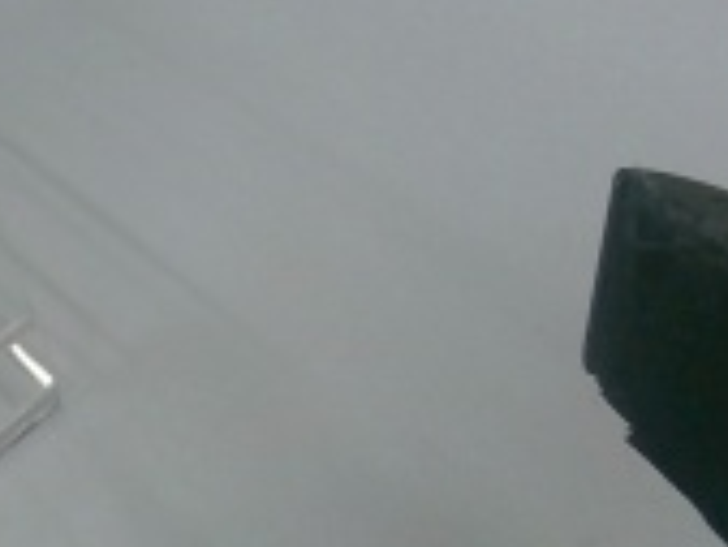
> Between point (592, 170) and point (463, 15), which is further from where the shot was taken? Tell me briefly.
Point (463, 15), by depth.
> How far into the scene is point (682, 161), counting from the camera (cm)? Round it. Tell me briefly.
I'd say 27 cm.
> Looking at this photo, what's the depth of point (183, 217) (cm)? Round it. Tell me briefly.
24 cm.
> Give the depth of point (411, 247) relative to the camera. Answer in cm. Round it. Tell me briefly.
The depth is 24 cm.
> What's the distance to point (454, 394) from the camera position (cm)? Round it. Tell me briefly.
That's 22 cm.
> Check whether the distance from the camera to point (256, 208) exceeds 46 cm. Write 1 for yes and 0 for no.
0
